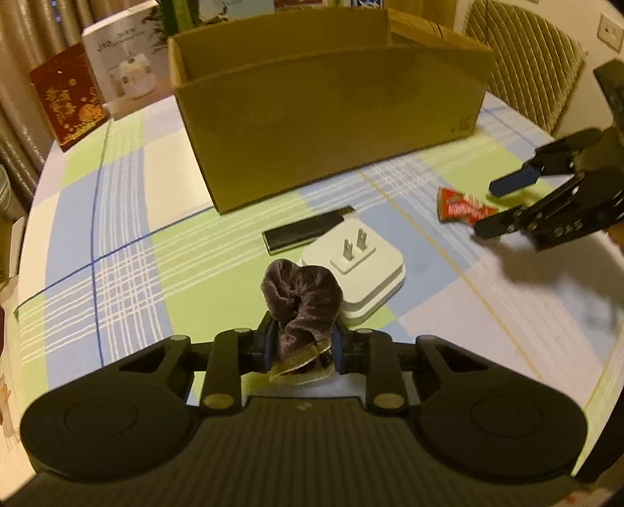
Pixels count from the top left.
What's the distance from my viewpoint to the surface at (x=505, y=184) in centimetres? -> ~22.5 cm
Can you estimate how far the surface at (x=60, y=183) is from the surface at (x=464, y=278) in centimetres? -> ~52.7 cm
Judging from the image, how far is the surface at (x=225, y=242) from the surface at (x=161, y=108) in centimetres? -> ~33.2 cm
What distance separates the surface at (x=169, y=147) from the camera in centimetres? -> ~33.7 cm
